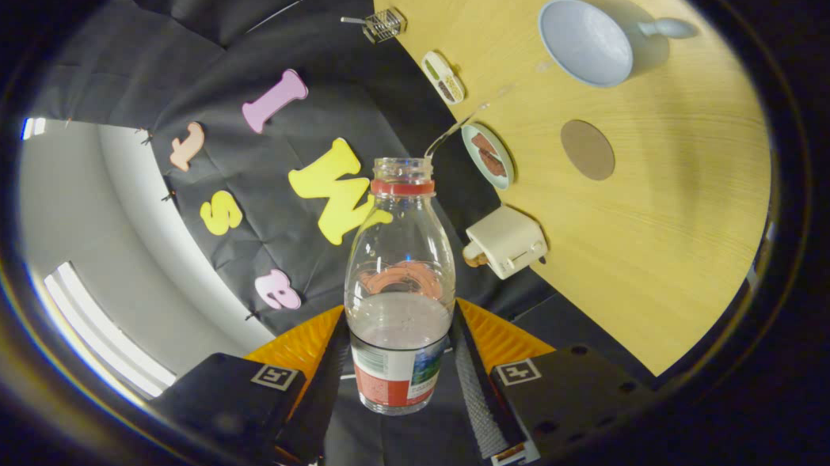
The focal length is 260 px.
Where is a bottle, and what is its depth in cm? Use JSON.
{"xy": [401, 269], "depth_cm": 10.6}
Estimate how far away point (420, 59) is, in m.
0.675
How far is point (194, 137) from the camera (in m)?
0.951
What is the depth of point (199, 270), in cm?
134.1
